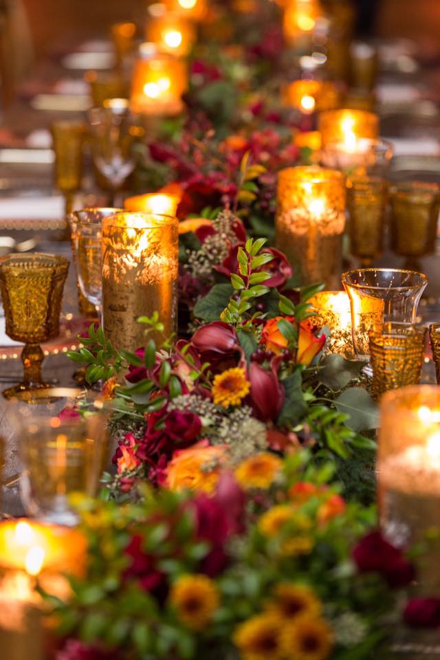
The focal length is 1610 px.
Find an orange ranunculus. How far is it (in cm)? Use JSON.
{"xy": [196, 467], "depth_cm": 137.9}
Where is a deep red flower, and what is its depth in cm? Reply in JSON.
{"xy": [266, 391], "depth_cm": 142.4}
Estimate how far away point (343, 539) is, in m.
1.168
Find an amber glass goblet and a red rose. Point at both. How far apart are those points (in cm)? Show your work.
Amber glass goblet: at (366, 216), depth ~ 238.4 cm
Red rose: at (383, 560), depth ~ 115.6 cm
Difference in the image plane ~ 34.7 cm
Depth difference = 238.4 - 115.6 = 122.8 cm
Total distance = sqrt(difference in the image plane**2 + depth difference**2) = sqrt(34.7**2 + 122.8**2) = 127.6 cm
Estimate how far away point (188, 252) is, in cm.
200.9
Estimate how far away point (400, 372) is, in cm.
154.5
